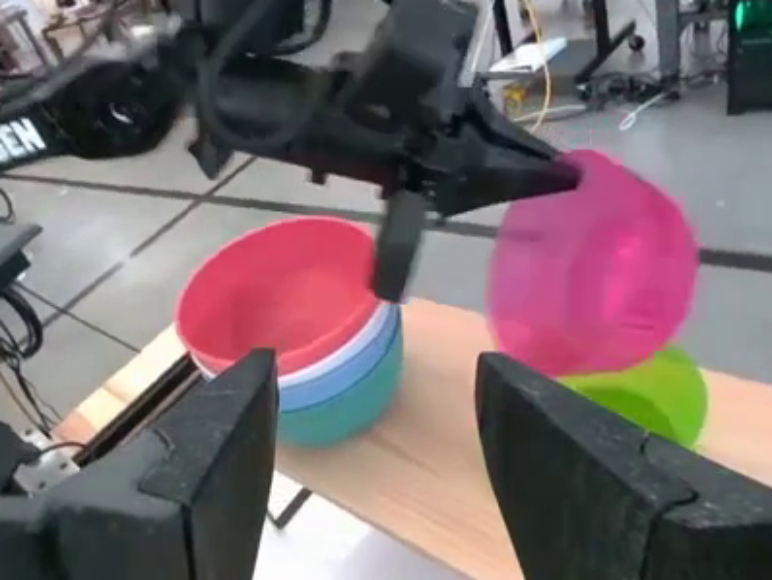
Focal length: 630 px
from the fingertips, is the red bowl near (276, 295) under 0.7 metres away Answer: yes
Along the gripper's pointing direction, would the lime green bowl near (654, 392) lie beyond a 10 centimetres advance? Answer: yes
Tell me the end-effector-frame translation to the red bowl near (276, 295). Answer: left 0.046 metres, down 0.145 metres, forward 0.380 metres
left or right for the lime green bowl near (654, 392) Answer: right
